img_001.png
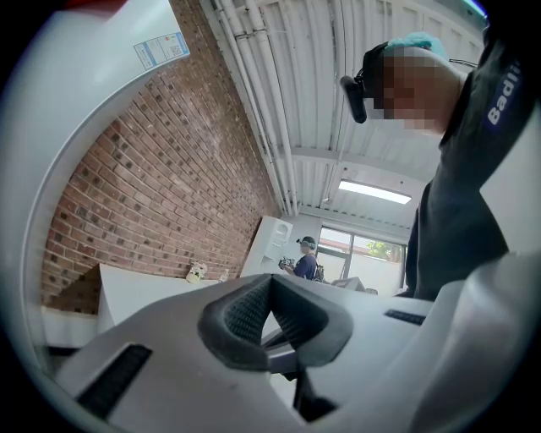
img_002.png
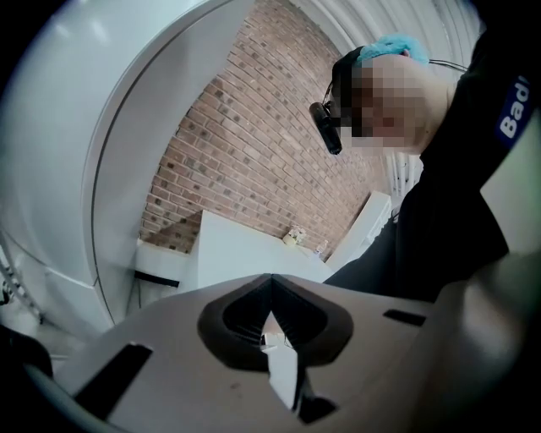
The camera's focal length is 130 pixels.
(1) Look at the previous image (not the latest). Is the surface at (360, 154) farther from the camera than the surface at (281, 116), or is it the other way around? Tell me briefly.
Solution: The surface at (360, 154) is the more distant one.
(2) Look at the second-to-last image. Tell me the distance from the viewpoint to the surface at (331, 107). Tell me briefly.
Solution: 116.8 centimetres, roughly.
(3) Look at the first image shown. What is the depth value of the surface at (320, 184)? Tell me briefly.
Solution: 249.8 centimetres.
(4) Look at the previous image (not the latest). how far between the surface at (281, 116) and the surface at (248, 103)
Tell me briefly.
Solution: Close to 41.9 centimetres.
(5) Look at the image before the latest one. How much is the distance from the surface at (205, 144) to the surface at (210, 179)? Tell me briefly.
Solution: Around 30.7 centimetres, point to point.
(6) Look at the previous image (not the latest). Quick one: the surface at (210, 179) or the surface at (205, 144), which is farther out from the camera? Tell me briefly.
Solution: The surface at (210, 179) lies farther out.
